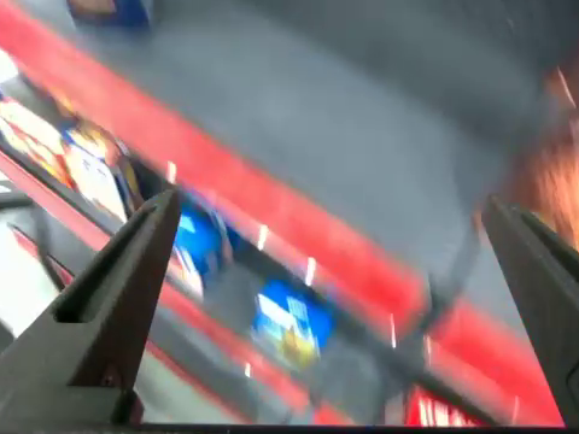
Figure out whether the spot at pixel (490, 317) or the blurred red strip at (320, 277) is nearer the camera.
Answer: The spot at pixel (490, 317)
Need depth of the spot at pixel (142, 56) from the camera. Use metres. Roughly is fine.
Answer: 0.30 m
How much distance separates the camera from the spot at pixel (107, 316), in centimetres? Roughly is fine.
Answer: 8 cm
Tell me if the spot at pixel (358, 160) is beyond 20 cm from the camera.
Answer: Yes
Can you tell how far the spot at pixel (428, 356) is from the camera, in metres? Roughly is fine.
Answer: 0.25 m
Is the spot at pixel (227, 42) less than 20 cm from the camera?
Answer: No
